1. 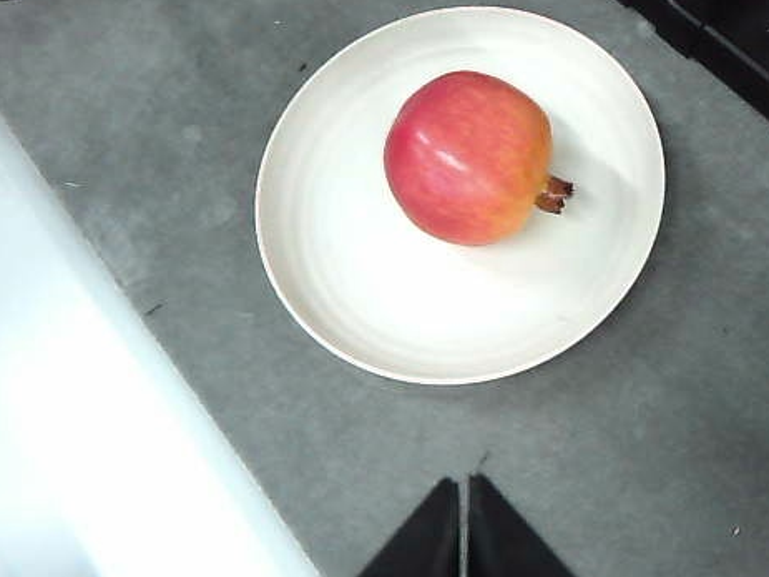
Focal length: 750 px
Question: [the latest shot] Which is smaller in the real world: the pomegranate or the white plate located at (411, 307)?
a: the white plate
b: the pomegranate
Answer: b

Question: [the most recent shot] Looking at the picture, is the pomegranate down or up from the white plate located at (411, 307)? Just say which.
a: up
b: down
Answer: a

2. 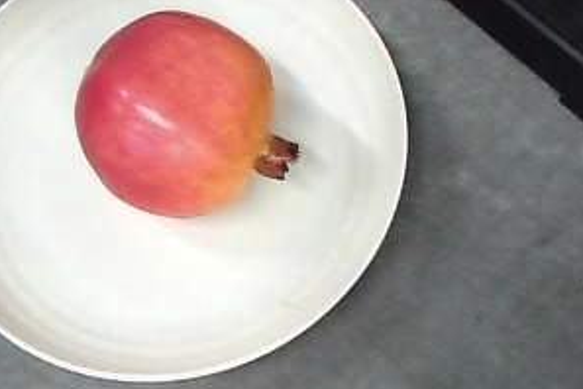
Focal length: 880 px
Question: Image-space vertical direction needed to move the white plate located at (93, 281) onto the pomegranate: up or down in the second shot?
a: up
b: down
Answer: a

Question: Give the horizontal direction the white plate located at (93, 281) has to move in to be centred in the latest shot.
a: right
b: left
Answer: a

